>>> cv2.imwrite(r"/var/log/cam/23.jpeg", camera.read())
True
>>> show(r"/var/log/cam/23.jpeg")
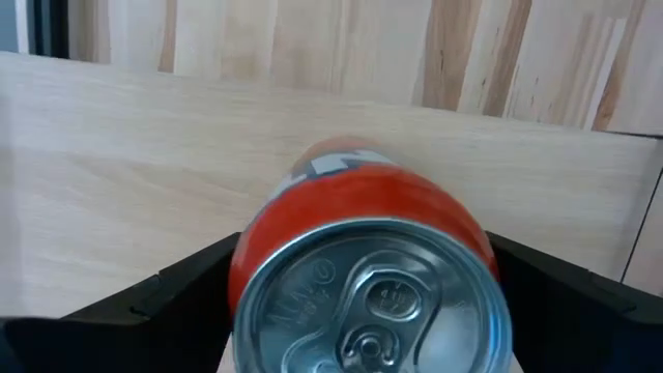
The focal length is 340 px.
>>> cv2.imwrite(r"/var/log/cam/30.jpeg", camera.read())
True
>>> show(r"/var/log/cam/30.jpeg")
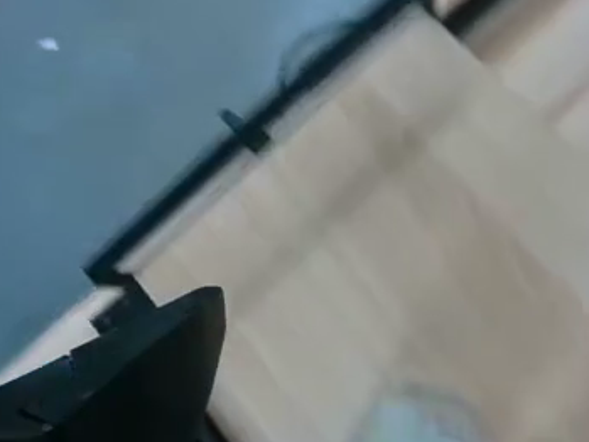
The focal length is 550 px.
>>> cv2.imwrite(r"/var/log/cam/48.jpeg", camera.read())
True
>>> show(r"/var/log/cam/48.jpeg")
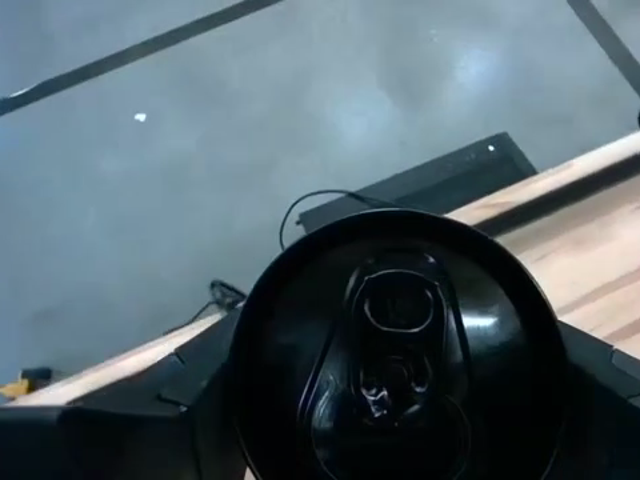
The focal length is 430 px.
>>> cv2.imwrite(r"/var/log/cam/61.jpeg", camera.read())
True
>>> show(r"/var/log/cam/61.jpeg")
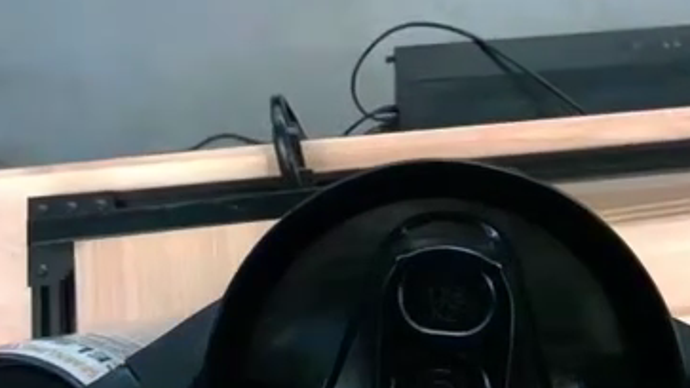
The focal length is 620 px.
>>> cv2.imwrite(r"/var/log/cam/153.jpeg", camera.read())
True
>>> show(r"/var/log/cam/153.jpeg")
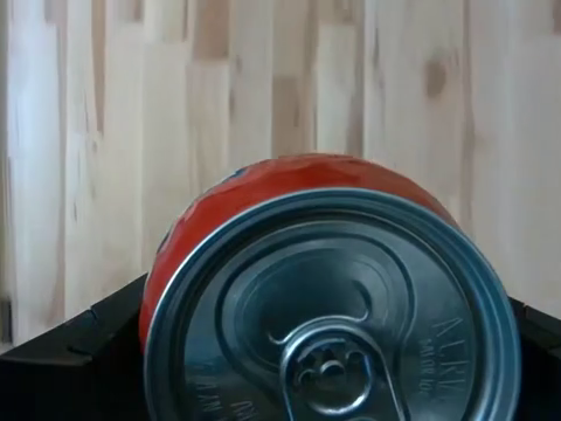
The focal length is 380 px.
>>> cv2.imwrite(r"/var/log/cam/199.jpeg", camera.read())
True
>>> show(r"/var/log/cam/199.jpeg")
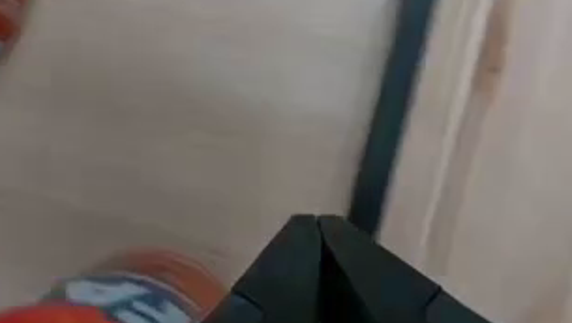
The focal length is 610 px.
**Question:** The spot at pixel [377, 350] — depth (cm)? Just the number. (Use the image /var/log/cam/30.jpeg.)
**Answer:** 24.8

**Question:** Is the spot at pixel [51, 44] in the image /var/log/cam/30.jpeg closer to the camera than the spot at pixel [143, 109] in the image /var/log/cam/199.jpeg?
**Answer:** no

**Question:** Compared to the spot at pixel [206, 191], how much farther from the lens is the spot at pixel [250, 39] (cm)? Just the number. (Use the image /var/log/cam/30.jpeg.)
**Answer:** 116.9

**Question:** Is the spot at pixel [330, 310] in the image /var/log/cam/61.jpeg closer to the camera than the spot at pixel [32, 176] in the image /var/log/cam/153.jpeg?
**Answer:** yes

